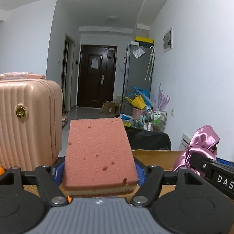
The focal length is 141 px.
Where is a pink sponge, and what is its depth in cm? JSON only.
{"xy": [99, 153], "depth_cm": 13.8}
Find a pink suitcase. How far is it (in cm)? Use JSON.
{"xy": [11, 123], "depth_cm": 25.5}
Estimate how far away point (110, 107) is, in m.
4.03
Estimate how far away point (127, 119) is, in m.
2.68
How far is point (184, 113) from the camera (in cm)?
126.5
